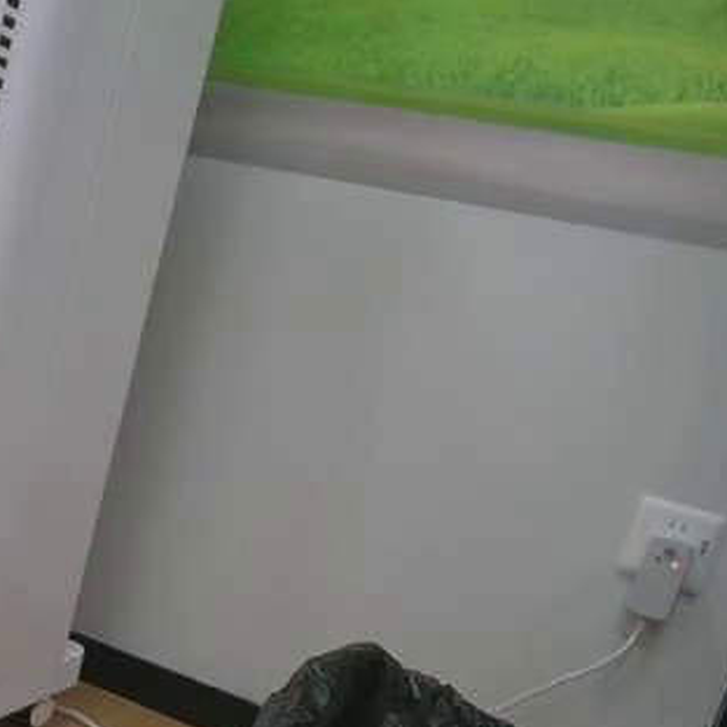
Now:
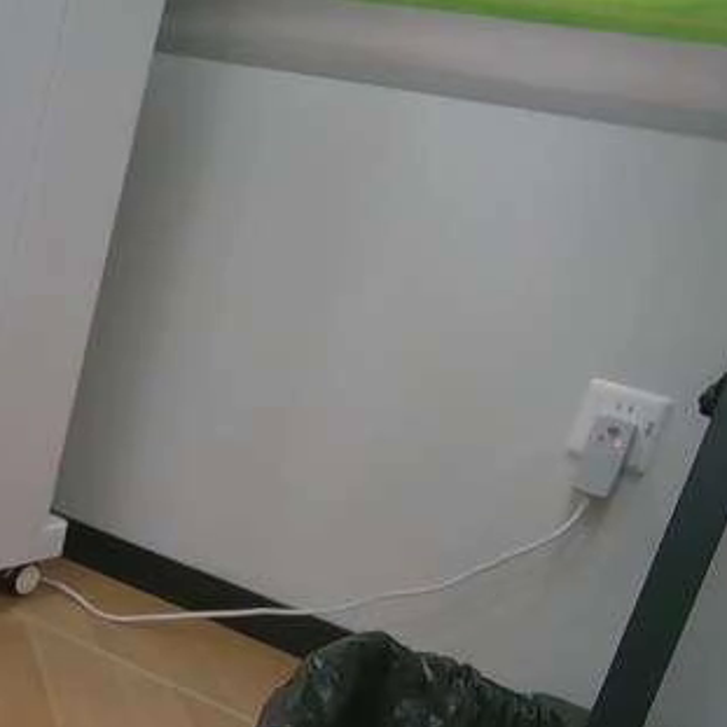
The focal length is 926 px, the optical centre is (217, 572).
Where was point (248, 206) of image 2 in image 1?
[271, 312]
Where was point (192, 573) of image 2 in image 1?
[211, 692]
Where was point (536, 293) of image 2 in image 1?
[582, 408]
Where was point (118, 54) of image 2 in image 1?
[154, 165]
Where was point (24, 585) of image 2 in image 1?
[38, 718]
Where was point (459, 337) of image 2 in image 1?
[501, 451]
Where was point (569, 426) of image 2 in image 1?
[618, 545]
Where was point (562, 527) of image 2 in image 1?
[617, 651]
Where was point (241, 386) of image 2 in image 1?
[265, 498]
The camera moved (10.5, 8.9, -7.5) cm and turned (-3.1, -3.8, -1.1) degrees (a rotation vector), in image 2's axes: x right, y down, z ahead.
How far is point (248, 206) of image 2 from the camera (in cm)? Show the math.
Match in image 1: (271, 312)
Lens distortion: small
Without the rotation = (271, 312) rotated by (3.1, 3.8, 1.1) degrees = (340, 257)
Shift in x = 340 - 248 = 92 px
Pixels from centre = 340 - 217 = 123 px
Depth = (focal length * move right - pixels from centre * move ahead) / shift = (926 * 10.5 - 123 * (-7.5)) / 92 = (9723 - (-922.5)) / 92 = 10645.5 / 92 = 115.7 cm
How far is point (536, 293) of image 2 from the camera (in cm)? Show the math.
Match in image 1: (582, 408)
Lens distortion: small
Without the rotation = (582, 408) rotated by (3.1, 3.8, 1.1) degrees = (663, 358)
Shift in x = 663 - 536 = 127 px
Pixels from centre = 663 - 217 = 446 px
Depth = (focal length * move right - pixels from centre * move ahead) / shift = (926 * 10.5 - 446 * (-7.5)) / 127 = (9723 - (-3345)) / 127 = 13068 / 127 = 102.9 cm
